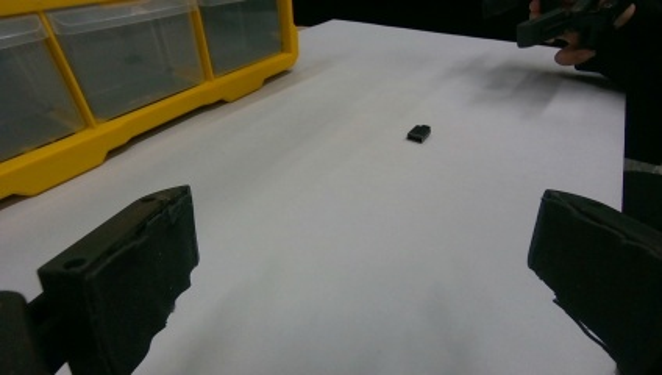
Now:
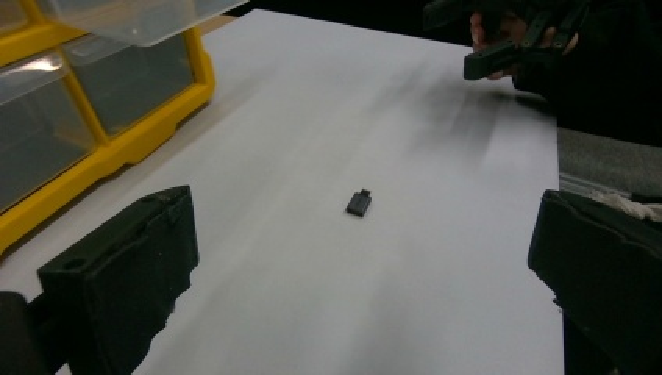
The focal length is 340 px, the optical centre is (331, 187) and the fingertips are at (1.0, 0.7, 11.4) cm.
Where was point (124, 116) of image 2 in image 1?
[227, 62]
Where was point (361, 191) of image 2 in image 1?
[421, 125]
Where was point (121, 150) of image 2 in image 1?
[221, 86]
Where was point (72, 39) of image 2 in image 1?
out of view
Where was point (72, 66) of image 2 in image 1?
[200, 6]
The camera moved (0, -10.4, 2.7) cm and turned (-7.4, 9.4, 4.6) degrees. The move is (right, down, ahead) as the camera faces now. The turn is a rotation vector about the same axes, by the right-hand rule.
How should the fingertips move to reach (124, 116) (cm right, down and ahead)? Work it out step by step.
Same point in image 1: (227, 62)
Lens distortion: small
Without the rotation = (227, 62) rotated by (7.4, -9.4, -4.6) degrees = (140, 10)
Shift in y = 10 - 116 = -106 px
Pixels from centre = 10 - 187 = -177 px
Depth = (focal length * move down - pixels from centre * move ahead) / shift = (340 * (-10.4) - (-177) * 2.7) / (-106) = (-3536 - (-477.9)) / (-106) = -3058.1 / (-106) = 28.8 cm
Right of the camera: about -17.7 cm
Down from the camera: about -6.1 cm
From the fingertips = (right, down, depth) - fingertips = (-17.7, -6.1, 28.8) - (1.0, 0.7, 11.4) = (-18.7, -6.8, 17.4) cm
Between the fingers? no
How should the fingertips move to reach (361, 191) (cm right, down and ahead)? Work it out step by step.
Same point in image 1: (421, 125)
Lens distortion: small
Without the rotation = (421, 125) rotated by (7.4, -9.4, -4.6) degrees = (358, 76)
Shift in y = 76 - 191 = -115 px
Pixels from centre = 76 - 187 = -111 px
Depth = (focal length * move down - pixels from centre * move ahead) / shift = (340 * (-10.4) - (-111) * 2.7) / (-115) = (-3536 - (-299.7)) / (-115) = -3236.3 / (-115) = 28.1 cm
Right of the camera = (x - centre x) * depth / focal length = (361 - 331) * 28.1 / 340 = 2.5 cm
Down from the camera = (y - centre y) * depth / focal length = (191 - 187) * 28.1 / 340 = 0.3 cm
From the fingertips = (right, down, depth) - fingertips = (2.5, 0.3, 28.1) - (1.0, 0.7, 11.4) = (1.5, -0.4, 16.7) cm
Between the fingers? no
